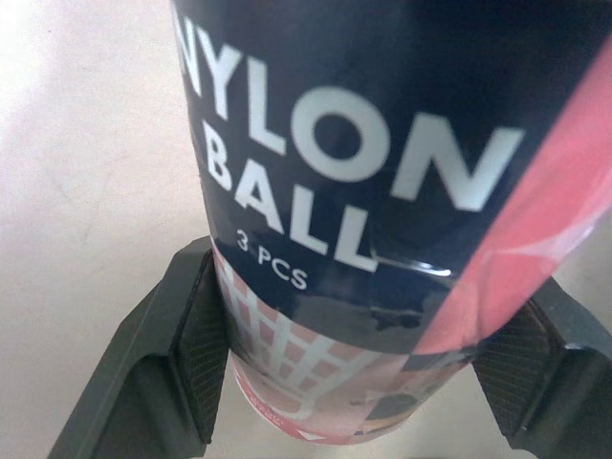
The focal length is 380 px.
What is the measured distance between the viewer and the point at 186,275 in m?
0.067

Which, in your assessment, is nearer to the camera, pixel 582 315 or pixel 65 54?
pixel 582 315

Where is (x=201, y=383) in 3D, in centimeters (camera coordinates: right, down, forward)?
(-1.8, 2.6, 6.4)

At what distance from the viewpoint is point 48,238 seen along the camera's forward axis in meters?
0.116

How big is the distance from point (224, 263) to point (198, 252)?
0.58 inches

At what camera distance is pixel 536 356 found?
0.199 feet

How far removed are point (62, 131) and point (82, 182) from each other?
0.91 inches

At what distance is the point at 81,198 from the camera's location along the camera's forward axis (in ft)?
0.400

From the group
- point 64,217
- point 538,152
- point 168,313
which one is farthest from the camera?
point 64,217

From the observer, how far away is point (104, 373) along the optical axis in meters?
0.055

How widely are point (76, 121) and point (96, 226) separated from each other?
0.043 metres

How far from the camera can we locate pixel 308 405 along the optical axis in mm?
71

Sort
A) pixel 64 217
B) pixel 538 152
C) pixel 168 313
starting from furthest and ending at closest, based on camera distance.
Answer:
pixel 64 217 > pixel 168 313 > pixel 538 152

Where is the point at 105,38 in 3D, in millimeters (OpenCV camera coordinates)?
(-80, -77, 149)

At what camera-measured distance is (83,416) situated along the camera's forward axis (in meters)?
0.053

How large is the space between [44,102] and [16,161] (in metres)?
0.025

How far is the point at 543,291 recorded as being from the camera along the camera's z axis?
6.6 centimetres

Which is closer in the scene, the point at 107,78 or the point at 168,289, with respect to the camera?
the point at 168,289

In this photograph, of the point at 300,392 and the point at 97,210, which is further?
the point at 97,210

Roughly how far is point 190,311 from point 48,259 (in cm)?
7.9

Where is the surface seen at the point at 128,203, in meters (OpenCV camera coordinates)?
(-0.058, -0.009, 0.123)

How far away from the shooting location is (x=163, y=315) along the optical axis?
0.061 meters

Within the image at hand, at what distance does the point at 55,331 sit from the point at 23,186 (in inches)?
2.00
